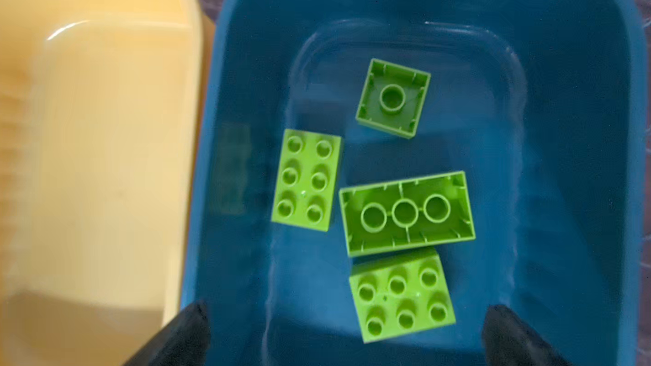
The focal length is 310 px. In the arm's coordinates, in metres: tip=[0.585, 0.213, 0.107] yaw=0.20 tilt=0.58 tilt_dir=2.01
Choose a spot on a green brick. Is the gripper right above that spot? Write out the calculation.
Green brick: pixel (397, 286)
Going straight down, the gripper lands at: (360, 251)
Offset right in the picture: about 0.020 m
Offset up in the picture: about -0.012 m
Picture right, in the arm's axes = (cos(yaw), sin(yaw)) = (cos(0.20), sin(0.20)) = (0.980, 0.199)
Picture up, in the arm's axes = (-sin(yaw), cos(yaw)) = (-0.199, 0.980)
Move = offset right * picture right + offset up * picture up = 0.020 * (0.980, 0.199) + (-0.012) * (-0.199, 0.980) = (0.022, -0.008) m
Target = tip + move = (0.585, 0.213) + (0.022, -0.008) = (0.607, 0.205) m
Distance to move = sqrt(0.022^2 + (-0.008)^2) = 0.023 m
Lined up (within 0.02 m)? 0.023 >= 0.02, so no
